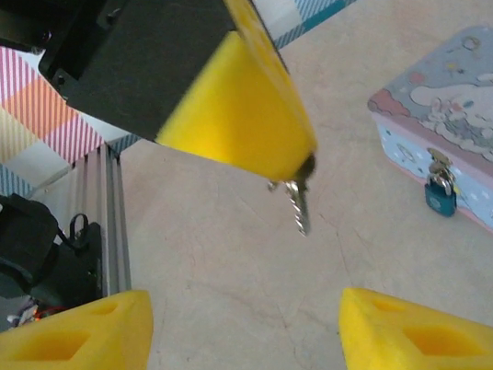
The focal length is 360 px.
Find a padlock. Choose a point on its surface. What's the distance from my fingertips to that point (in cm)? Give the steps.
Where the fingertips would meet: pixel (244, 307), depth ≈ 9.3 cm
Padlock: pixel (440, 192), depth ≈ 29.4 cm
Ahead = object depth − fingertip depth = 29.4 − 9.3 = 20.1 cm
Right of the fingertips ≈ 16.4 cm
Down from the fingertips ≈ -1.8 cm
Straight-line distance = √(ahead² + right² + down²) = √(20.1² + 16.4² + (-1.8)²) = 26.0 cm
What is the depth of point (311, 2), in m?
0.656
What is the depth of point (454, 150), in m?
0.257
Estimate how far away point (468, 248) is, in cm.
28.2
